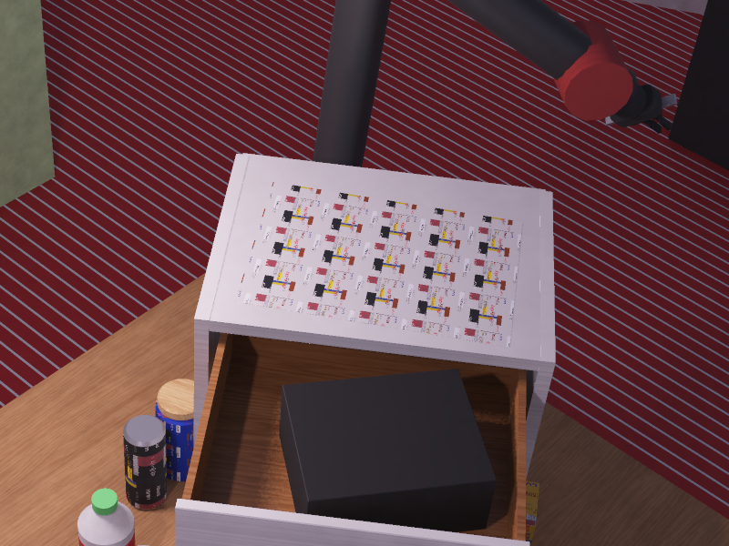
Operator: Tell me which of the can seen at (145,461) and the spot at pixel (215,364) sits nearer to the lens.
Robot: The spot at pixel (215,364).
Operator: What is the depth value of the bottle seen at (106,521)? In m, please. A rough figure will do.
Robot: 1.7 metres.
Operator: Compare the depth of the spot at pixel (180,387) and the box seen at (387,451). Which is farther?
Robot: The spot at pixel (180,387).
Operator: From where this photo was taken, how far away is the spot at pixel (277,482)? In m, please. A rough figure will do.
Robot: 1.5 metres.
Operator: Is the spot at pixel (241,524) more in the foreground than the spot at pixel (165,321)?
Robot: Yes.
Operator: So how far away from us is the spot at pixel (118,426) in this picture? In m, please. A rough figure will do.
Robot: 1.9 metres.
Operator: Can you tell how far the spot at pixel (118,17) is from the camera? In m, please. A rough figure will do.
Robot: 4.3 metres.
